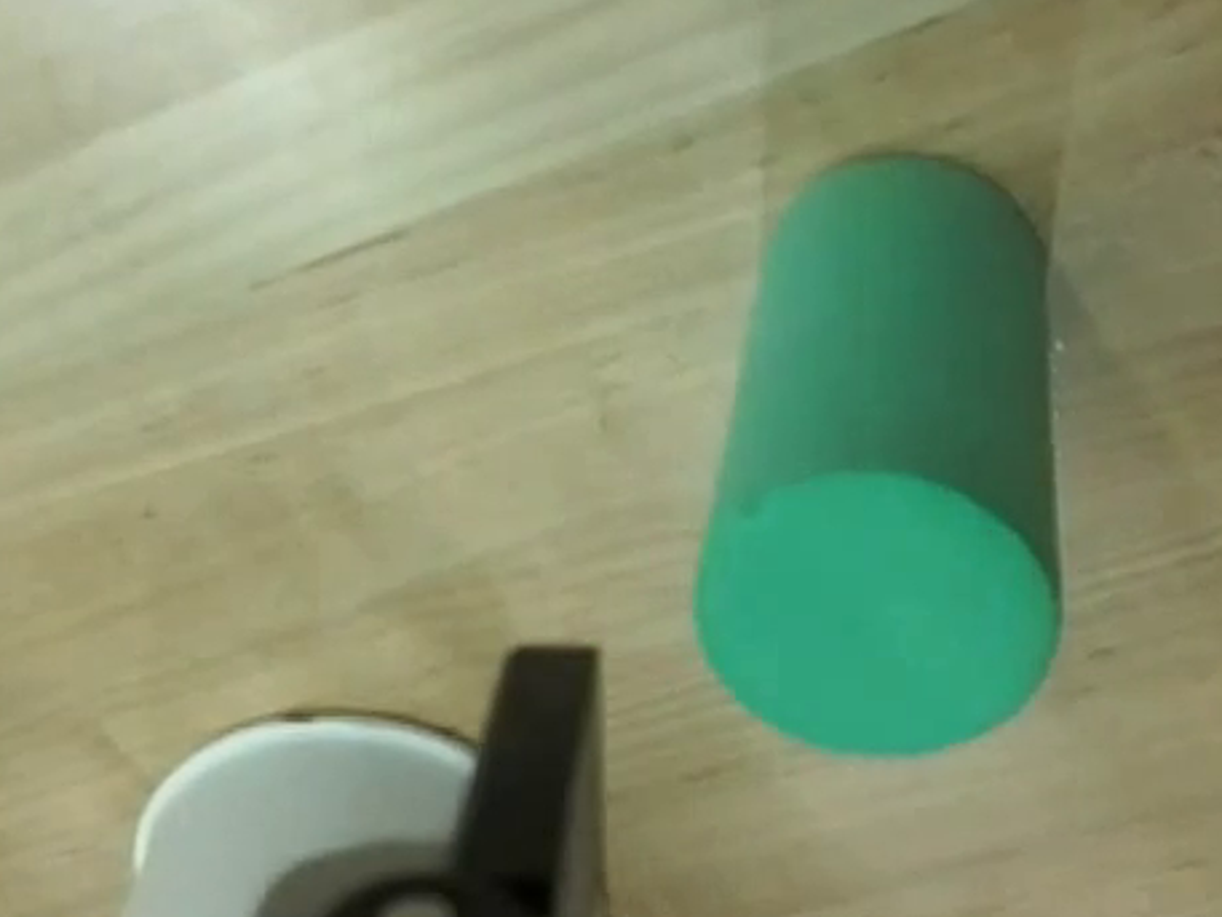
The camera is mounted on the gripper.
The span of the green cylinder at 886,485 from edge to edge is 3.6 centimeters.
